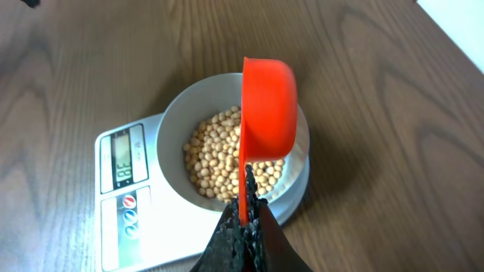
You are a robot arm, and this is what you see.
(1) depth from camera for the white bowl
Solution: 22.7 cm.
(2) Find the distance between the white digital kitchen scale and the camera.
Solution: 23.1 cm.
